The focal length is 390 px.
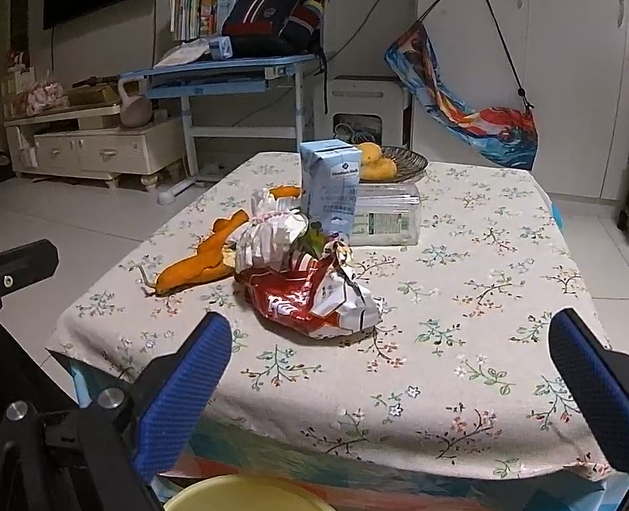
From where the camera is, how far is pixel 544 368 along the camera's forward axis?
234mm

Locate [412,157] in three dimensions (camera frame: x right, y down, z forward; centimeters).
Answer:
(16.1, -16.1, 61.1)

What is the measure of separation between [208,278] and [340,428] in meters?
0.20

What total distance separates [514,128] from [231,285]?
47.36 inches

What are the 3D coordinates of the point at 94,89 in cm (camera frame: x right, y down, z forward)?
(-121.0, -80.6, 167.7)

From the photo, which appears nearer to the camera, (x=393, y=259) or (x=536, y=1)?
(x=393, y=259)

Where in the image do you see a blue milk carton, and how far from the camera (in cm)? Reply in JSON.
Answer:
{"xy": [330, 188], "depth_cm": 33.7}

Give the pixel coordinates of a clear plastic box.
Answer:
(389,213)

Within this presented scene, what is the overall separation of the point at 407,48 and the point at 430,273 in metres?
1.10

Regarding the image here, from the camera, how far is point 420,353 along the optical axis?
0.27 metres

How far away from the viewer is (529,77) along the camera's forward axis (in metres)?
1.09

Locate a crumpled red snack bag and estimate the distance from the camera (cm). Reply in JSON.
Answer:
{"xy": [313, 298], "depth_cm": 29.4}

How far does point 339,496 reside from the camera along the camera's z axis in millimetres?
336

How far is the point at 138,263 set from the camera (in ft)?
1.32

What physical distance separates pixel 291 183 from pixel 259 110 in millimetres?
1259

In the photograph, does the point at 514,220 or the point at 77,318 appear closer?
the point at 77,318

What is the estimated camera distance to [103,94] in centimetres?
161.1

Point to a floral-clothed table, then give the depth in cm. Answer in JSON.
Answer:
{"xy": [452, 352], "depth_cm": 26.7}

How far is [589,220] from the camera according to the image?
49.28 inches

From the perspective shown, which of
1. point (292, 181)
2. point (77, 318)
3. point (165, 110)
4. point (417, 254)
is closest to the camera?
point (77, 318)

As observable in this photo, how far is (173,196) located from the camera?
1.66 metres
